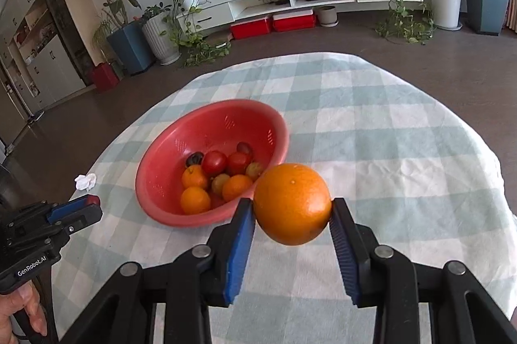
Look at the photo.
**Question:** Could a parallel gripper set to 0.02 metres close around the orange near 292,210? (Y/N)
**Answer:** N

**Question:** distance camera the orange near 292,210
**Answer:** It's about 0.106 metres away.

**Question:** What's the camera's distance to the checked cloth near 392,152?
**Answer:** Maybe 0.289 metres.

